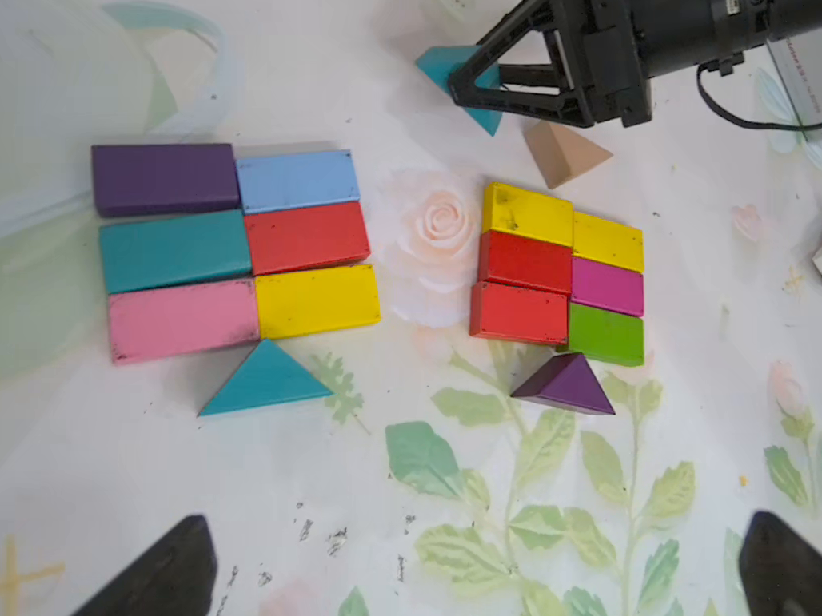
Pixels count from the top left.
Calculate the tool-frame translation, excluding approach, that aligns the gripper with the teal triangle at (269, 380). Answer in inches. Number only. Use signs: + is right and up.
-3.8, -2.9
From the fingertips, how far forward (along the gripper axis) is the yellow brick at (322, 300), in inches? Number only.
6.7
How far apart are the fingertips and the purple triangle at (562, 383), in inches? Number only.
8.6
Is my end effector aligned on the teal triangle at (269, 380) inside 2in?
Nope.
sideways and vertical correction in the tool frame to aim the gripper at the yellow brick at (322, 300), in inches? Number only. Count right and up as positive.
-3.3, -2.4
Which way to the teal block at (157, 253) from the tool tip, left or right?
left
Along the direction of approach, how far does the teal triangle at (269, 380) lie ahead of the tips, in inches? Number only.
5.0
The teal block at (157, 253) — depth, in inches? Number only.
9.7
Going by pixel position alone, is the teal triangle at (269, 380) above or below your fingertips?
Above.
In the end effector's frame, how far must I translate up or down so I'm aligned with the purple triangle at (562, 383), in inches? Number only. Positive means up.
-4.7
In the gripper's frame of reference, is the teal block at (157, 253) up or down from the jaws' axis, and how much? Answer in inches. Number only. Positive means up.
-1.1
